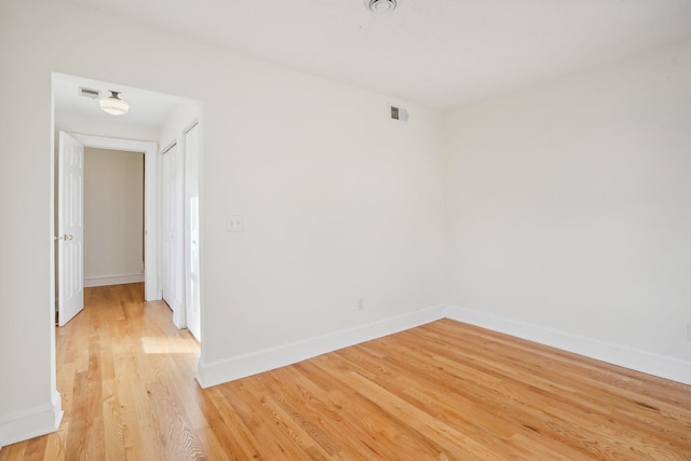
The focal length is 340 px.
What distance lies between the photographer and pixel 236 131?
2617 mm

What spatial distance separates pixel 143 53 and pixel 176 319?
2756 mm

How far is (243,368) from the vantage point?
2.63m

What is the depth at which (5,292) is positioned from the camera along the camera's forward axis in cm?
185

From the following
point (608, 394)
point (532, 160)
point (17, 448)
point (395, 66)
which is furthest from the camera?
point (532, 160)

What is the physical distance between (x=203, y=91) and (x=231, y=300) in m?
1.55

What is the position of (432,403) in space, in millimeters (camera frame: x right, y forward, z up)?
(572, 2256, -1137)

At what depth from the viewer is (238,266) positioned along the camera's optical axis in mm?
2643

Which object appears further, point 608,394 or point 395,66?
point 395,66

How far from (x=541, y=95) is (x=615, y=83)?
584 mm

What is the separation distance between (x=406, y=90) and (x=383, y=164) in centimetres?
76

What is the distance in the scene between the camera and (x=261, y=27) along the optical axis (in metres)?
2.26

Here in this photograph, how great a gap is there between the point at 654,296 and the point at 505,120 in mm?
2040

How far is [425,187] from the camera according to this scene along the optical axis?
4.03 meters

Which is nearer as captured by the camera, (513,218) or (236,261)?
(236,261)

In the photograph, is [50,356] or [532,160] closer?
[50,356]

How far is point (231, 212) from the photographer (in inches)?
103

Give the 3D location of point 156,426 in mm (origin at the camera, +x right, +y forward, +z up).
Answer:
(-1109, 2006, -1150)

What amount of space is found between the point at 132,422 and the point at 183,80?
222 cm

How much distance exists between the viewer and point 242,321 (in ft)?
8.73

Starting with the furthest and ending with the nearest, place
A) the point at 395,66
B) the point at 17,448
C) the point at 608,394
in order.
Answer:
the point at 395,66
the point at 608,394
the point at 17,448

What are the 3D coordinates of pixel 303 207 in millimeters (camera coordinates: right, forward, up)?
(-363, 2992, 198)

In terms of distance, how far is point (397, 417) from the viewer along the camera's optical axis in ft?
6.87
